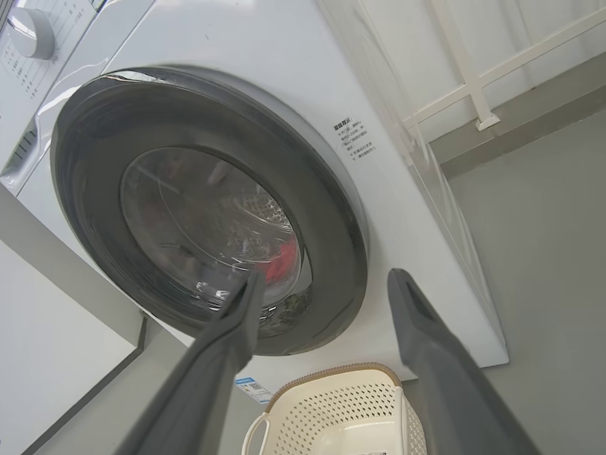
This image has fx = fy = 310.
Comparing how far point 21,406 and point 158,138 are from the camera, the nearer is point 158,138.
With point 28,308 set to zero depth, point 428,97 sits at -17.4 inches.
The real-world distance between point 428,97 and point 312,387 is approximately 37.0 inches.
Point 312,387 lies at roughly 22.8 inches from the camera.
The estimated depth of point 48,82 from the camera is 15.7 inches.
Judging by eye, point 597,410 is 14.9 inches from the camera.
